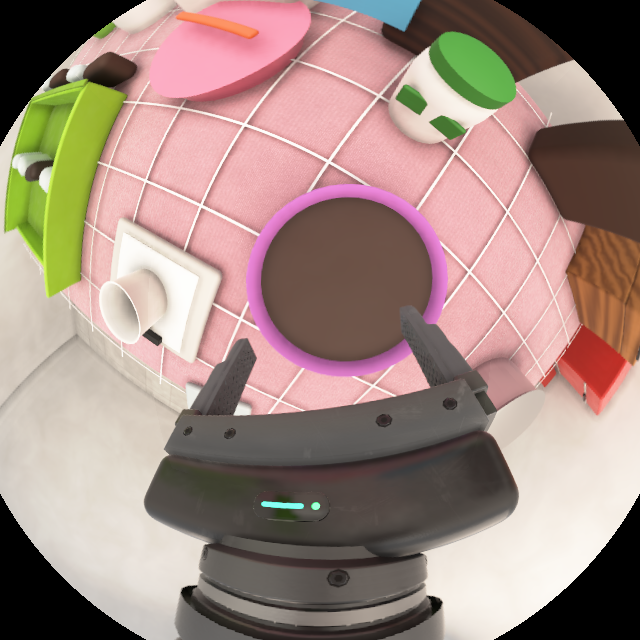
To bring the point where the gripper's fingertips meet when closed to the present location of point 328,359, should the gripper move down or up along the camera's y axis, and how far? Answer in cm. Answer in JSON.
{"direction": "down", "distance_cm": 5.7}

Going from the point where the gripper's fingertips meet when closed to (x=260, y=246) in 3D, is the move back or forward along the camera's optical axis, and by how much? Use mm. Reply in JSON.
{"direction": "forward", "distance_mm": 116}

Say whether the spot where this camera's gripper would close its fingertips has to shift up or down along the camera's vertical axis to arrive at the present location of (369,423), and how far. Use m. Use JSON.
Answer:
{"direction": "down", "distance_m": 0.019}

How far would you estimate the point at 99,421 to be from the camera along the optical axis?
3.487 ft

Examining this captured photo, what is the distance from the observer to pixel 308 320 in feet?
1.11

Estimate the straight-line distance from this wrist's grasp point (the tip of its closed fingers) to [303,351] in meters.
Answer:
0.21

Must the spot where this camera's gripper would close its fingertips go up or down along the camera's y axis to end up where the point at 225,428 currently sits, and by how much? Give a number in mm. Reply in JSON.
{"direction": "down", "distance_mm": 28}

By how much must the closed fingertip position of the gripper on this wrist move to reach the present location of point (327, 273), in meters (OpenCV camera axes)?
(0.008, -0.076, 0.150)

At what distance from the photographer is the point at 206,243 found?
32.3cm

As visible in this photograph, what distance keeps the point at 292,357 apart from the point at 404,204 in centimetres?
27.8

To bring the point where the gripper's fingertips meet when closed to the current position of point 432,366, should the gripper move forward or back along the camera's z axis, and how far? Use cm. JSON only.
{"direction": "back", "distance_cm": 6.3}

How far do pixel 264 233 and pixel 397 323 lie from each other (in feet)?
0.79

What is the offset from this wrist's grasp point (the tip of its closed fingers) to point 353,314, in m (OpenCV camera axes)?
(0.049, -0.019, 0.178)

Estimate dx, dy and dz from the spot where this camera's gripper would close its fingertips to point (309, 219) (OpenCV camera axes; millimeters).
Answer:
(-16, -144, 116)

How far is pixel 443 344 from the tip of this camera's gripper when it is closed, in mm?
83

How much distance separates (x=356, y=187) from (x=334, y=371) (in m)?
0.28

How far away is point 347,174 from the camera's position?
0.897 ft

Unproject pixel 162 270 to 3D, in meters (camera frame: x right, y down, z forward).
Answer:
(-0.283, -0.089, 0.317)

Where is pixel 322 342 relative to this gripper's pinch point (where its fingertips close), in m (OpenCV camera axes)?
(0.002, 0.026, 0.202)

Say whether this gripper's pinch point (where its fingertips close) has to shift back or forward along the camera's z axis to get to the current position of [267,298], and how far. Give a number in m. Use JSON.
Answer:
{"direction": "forward", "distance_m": 0.169}
